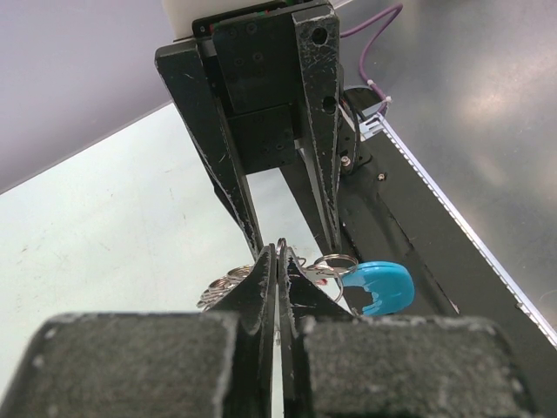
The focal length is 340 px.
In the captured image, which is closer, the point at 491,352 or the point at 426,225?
the point at 491,352

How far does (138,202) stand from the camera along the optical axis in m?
0.57

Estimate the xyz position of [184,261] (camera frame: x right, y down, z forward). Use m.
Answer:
(-0.139, 0.071, 0.486)

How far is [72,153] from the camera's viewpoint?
27.53 inches

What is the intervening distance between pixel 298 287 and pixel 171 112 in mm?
630

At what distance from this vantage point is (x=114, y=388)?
0.099ft

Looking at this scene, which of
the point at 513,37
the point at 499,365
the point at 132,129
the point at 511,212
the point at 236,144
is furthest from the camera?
the point at 132,129

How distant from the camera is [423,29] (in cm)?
56.0

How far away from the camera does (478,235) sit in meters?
0.38

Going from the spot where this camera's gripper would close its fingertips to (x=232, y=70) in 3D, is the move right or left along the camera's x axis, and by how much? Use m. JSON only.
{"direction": "left", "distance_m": 0.024}

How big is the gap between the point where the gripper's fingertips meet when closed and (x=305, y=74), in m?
0.09

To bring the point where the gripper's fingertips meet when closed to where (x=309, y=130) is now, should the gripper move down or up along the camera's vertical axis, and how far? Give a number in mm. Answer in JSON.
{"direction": "up", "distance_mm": 61}

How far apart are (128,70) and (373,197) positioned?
532 mm

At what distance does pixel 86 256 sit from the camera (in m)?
0.54

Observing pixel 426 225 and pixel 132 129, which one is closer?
pixel 426 225

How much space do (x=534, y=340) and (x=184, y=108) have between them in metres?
0.37

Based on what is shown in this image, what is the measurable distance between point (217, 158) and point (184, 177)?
15.86 inches

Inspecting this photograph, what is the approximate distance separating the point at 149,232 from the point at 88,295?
12.8cm

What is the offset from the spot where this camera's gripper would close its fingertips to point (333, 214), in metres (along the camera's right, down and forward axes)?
(0.030, -0.016, 0.036)

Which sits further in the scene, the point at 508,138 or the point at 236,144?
the point at 508,138

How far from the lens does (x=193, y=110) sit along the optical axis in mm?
171

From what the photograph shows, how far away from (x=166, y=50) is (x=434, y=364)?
174mm

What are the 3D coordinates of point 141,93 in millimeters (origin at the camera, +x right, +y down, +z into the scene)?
(-288, -243, 695)

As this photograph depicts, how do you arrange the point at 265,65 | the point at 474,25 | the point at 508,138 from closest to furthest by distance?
the point at 265,65 → the point at 508,138 → the point at 474,25

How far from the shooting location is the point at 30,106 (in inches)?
25.23

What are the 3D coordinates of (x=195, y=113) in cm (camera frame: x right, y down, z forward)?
(-4.4, -5.0, 17.2)

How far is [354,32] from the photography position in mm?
602
